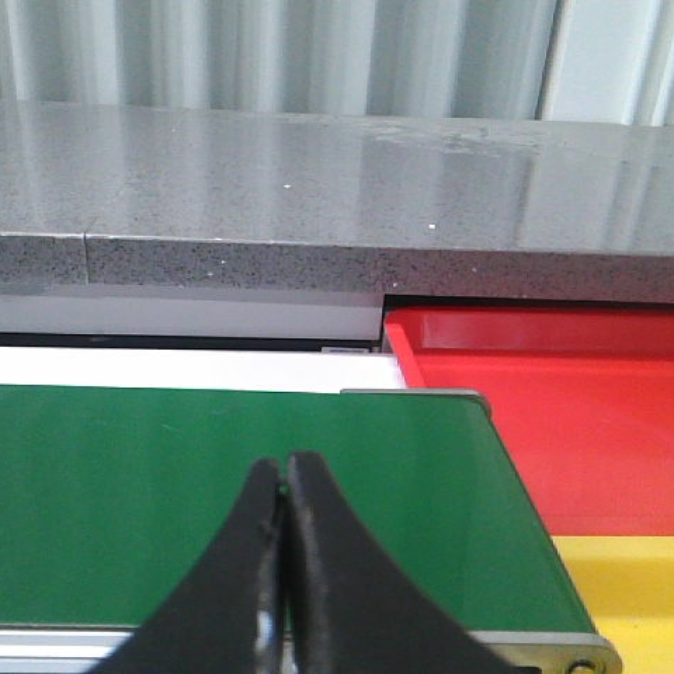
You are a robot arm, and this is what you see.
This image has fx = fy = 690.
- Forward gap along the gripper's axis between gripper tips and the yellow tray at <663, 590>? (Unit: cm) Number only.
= 15.6
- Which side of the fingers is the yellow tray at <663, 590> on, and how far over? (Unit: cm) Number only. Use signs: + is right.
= 17.0
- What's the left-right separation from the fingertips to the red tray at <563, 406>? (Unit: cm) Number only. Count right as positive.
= 19.1
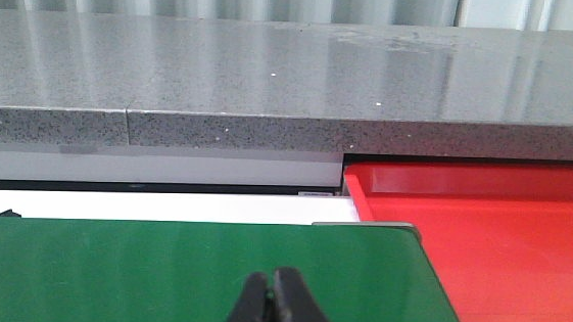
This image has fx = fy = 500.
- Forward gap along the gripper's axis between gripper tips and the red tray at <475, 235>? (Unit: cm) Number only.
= 33.1
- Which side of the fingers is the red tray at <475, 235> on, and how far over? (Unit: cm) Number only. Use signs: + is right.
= 19.1
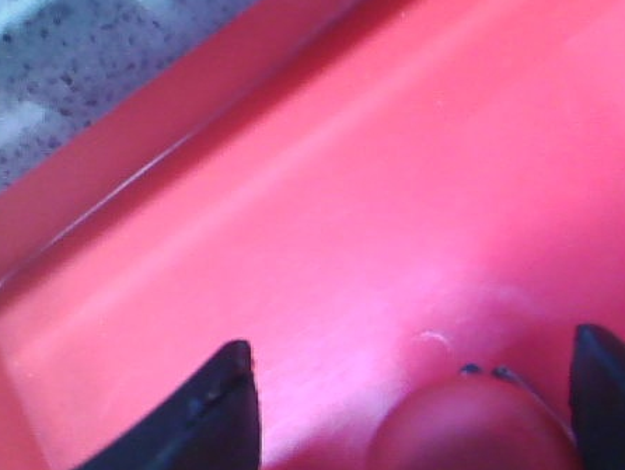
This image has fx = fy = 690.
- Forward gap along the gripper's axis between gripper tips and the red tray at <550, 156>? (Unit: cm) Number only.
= 9.4
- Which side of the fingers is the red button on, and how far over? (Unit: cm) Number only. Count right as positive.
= 0.8
